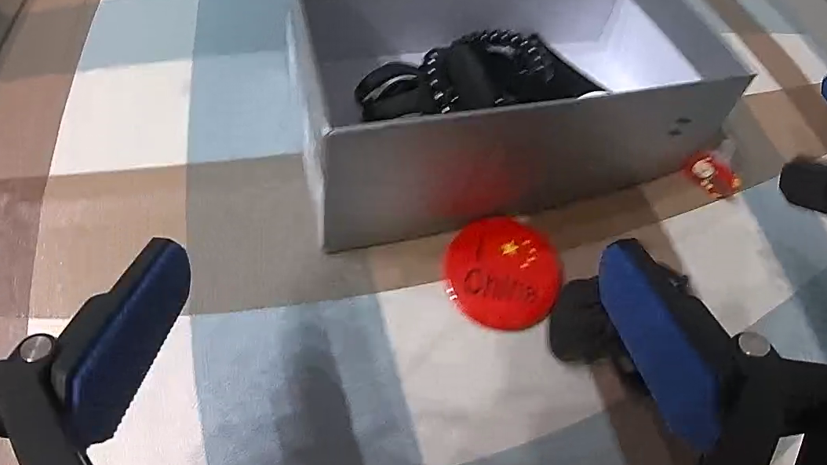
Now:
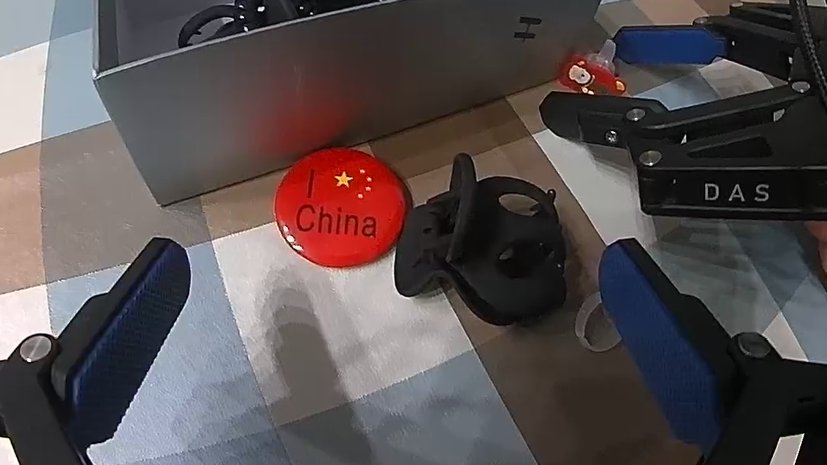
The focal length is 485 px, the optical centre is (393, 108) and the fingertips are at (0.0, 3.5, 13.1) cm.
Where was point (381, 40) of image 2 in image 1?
[567, 131]
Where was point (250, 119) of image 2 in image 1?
[440, 186]
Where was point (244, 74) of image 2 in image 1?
[459, 150]
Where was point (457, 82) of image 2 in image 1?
[610, 169]
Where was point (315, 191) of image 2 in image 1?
[483, 256]
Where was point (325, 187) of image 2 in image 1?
[492, 253]
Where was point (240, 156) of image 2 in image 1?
[419, 217]
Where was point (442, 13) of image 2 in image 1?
[619, 111]
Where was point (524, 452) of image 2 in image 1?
out of view
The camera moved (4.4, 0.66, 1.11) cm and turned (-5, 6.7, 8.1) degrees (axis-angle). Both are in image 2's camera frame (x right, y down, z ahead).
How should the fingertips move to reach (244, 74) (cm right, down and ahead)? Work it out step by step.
In image 1: (459, 150)
Lens distortion: small
Without the rotation = (459, 150) rotated by (5, -6.7, -8.1) degrees = (404, 102)
Disparity in x = 404 − 244 = 160 px
Pixels from centre = 404 − 393 = 11 px
Depth = (focal length × move right − pixels from centre × move ahead) / disparity = (485 × 4.4 − 11 × 1.11) / 160 = (2134 − 12.21) / 160 = 2121.79 / 160 = 13.3 cm
Right of the camera ≈ -4.2 cm
Down from the camera ≈ -1.0 cm
From the fingertips = (right, down, depth) − fingertips = (-4.2, -1.0, 13.3) − (0.0, 3.5, 13.1) = (-4.2, -4.5, 0.2) cm
If I closed now, would that point be between the fingertips? no
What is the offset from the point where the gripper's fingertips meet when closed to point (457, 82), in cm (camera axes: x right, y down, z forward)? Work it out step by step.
In image 1: (610, 169)
Lens distortion: too large to triangulate
Depth ≈ 17.8 cm
Right of the camera = (x − centre x) × depth / focal length = (457 − 393) × 17.8 / 485 = 2.3 cm
Down from the camera = (y − centre y) × depth / focal length = (82 − 108) × 17.8 / 485 = -1.0 cm
From the fingertips = (right, down, depth) − fingertips = (2.3, -1.0, 17.8) − (0.0, 3.5, 13.1) = (2.3, -4.5, 4.7) cm
If I closed now, would that point be between the fingertips? no
